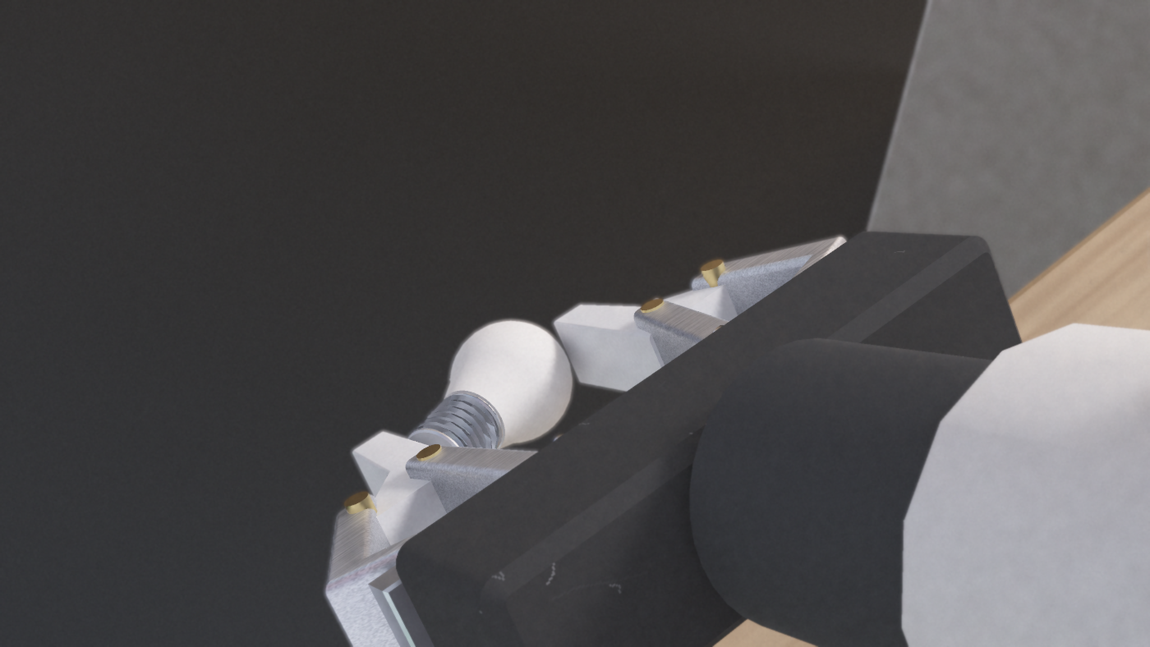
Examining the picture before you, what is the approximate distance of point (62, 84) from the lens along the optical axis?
152.7cm

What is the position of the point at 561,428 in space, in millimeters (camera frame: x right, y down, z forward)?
(-11, 84, 1354)

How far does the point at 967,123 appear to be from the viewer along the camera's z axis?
114.1 centimetres

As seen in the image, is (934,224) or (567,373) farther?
(934,224)

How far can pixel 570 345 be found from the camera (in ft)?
1.087

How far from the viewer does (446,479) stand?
0.279m

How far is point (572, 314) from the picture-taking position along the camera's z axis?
13.07 inches

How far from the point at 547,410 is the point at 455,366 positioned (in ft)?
0.066

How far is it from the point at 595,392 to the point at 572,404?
0.070 feet

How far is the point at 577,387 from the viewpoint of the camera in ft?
4.501

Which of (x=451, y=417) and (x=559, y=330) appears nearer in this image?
(x=451, y=417)

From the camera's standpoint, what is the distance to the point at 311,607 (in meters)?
1.280

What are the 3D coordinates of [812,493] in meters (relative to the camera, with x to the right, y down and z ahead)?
(0.030, 0.021, 0.211)

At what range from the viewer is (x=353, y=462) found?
1.339 metres

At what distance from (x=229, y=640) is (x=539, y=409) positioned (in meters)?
1.002

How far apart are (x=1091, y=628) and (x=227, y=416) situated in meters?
1.239

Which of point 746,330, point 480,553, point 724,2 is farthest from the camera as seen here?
point 724,2
